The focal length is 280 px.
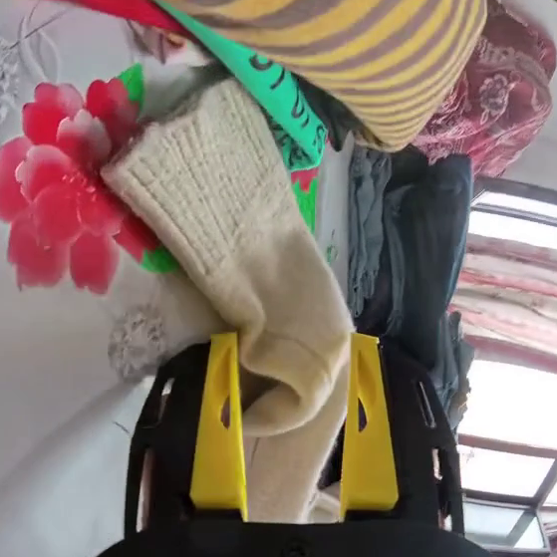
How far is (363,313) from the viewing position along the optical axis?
62.7 centimetres

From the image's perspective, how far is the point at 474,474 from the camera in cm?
177.1

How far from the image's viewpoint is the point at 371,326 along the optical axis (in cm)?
62.7

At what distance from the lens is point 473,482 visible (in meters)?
1.752
